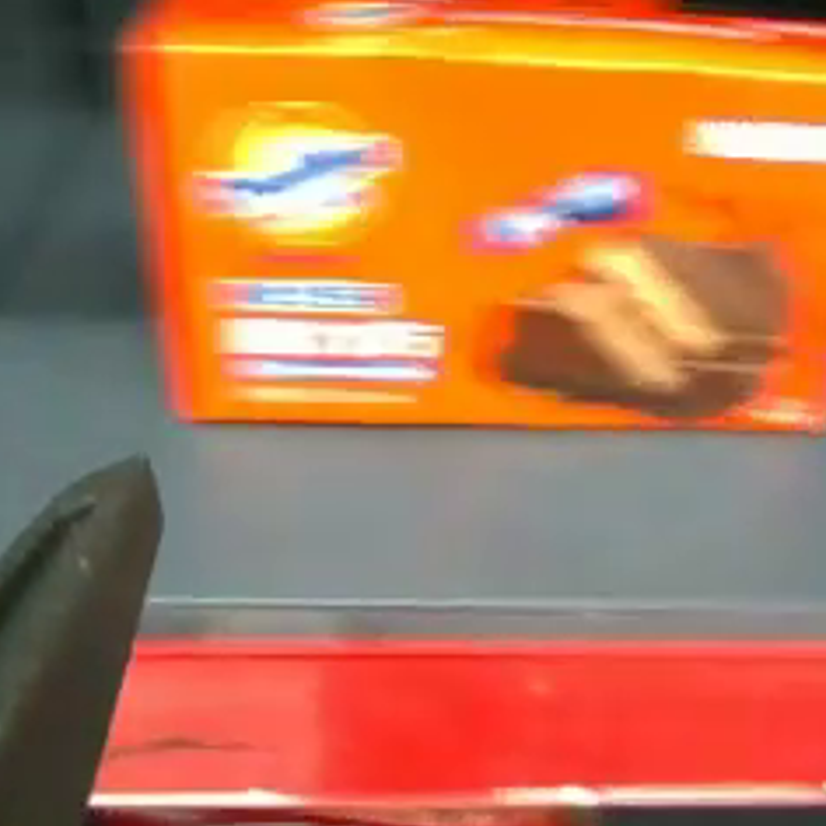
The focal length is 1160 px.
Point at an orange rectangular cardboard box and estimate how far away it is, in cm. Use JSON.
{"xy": [523, 218], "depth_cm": 29.3}
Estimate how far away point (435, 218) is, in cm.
28.9
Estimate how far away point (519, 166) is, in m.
0.283
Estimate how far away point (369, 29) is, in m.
0.263
